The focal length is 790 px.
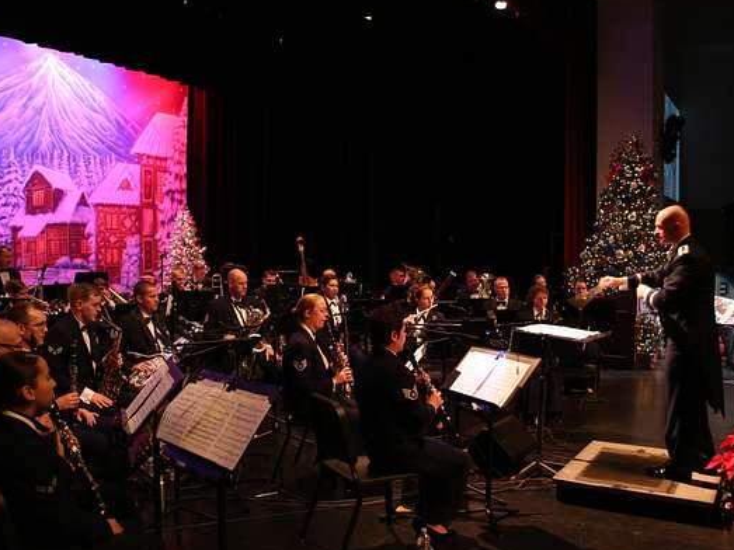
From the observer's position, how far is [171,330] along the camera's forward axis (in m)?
7.89

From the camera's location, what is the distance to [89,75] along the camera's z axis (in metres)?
12.2

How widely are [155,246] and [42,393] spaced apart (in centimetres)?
1062

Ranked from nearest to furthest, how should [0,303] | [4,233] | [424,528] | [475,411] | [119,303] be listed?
[424,528] → [475,411] → [119,303] → [0,303] → [4,233]

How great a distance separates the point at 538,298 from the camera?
26.7 ft

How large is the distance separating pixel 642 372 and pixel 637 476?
6.34 m

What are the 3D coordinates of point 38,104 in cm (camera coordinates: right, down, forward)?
(-467, -243, 1130)

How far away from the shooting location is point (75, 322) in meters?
5.39

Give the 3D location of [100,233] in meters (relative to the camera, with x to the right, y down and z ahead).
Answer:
(-4.15, -0.64, 12.35)

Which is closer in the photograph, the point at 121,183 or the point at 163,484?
the point at 163,484

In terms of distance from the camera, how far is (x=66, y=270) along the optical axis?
1184 centimetres

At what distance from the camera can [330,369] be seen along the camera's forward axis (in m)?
5.95

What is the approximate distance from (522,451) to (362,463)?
162 centimetres

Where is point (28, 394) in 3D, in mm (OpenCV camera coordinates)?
(-1329, 472, 3108)

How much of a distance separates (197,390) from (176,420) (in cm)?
17

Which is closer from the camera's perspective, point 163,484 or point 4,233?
point 163,484

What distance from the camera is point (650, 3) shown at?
13.4m

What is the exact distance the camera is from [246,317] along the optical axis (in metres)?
7.94

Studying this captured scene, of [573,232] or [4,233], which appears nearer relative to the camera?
[4,233]

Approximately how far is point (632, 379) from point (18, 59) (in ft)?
31.1

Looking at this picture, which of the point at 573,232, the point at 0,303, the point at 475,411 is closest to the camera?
the point at 475,411

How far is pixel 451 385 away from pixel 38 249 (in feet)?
27.9

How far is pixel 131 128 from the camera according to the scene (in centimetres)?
1297
